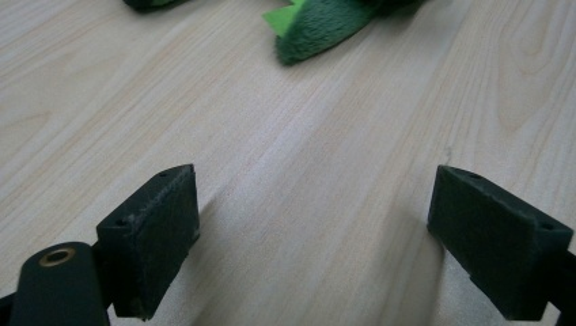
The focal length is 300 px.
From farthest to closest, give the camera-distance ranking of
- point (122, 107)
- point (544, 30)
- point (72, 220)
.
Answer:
point (544, 30), point (122, 107), point (72, 220)

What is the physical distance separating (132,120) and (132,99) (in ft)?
0.04

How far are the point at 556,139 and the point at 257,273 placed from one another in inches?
5.15

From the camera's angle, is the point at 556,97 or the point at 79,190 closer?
the point at 79,190

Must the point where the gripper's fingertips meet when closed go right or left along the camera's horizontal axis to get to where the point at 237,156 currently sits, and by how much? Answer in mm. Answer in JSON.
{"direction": "left", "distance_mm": 30}

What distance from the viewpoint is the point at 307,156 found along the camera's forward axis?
116 mm

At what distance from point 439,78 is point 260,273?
0.12 metres

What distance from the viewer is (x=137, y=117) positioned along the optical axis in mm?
125

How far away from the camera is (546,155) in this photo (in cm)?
11.7

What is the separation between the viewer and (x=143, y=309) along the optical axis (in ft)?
0.20

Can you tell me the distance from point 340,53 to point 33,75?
14.4 cm

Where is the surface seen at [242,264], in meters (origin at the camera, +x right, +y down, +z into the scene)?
(-0.015, 0.033, 0.098)

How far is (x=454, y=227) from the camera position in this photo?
0.254 ft

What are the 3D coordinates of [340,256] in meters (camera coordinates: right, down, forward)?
(0.017, 0.031, 0.099)

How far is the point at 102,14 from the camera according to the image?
0.16 metres

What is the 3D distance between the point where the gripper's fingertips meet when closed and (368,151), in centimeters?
2.6

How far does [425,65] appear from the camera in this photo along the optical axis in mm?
139

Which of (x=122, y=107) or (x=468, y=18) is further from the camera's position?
(x=468, y=18)

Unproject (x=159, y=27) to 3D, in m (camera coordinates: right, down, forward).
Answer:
(-0.066, -0.070, 0.151)

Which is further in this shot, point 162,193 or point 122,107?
point 122,107

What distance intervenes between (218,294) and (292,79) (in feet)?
0.31

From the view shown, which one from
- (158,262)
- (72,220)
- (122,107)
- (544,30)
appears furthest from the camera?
(544,30)

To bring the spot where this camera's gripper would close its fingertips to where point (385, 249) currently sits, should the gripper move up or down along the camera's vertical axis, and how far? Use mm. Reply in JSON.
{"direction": "down", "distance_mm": 22}

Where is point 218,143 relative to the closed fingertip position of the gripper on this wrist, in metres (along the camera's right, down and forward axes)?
(-0.038, -0.015, 0.006)

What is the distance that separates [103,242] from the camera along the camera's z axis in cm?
5.8

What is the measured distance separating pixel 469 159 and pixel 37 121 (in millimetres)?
179

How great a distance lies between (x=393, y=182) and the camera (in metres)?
0.11
